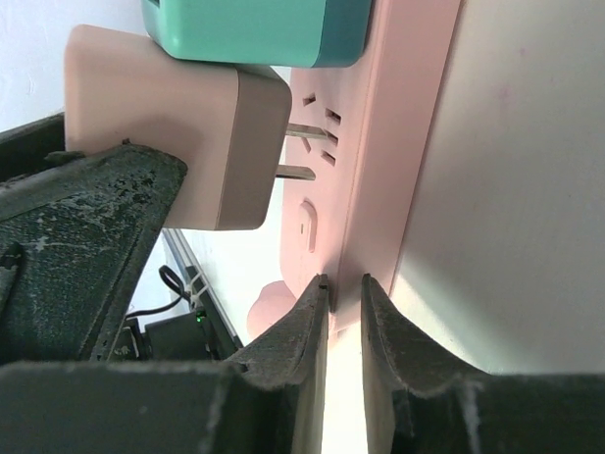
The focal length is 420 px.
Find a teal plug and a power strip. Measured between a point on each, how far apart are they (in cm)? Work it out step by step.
Teal plug: at (296, 33), depth ≈ 9.3 cm
Power strip: at (369, 100), depth ≈ 11.2 cm
Offset across the image ≈ 1.9 cm
Depth offset = 11.2 - 9.3 = 1.9 cm
Total distance = sqrt(offset across the image^2 + depth offset^2) = sqrt(1.9^2 + 1.9^2) = 2.7 cm
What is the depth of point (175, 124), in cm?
9.0
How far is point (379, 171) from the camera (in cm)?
12.6
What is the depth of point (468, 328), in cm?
13.2
